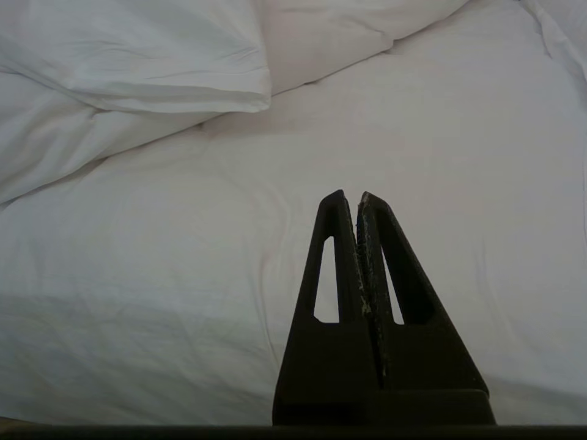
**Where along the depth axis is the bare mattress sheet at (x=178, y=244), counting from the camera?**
376 mm

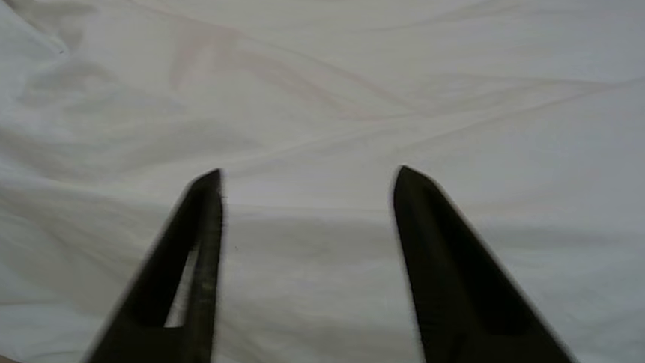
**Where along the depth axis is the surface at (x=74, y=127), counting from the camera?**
358 mm

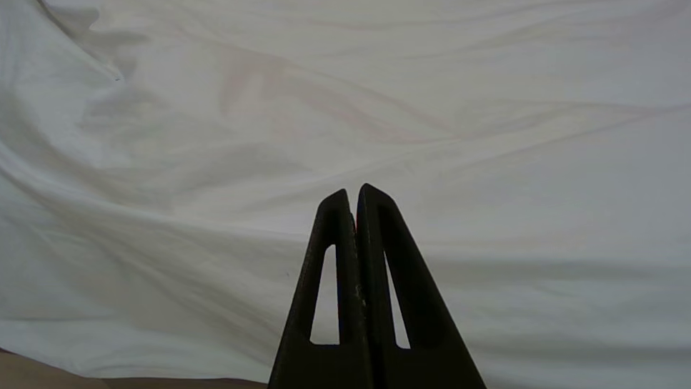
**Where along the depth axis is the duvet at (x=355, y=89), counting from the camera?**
449 mm

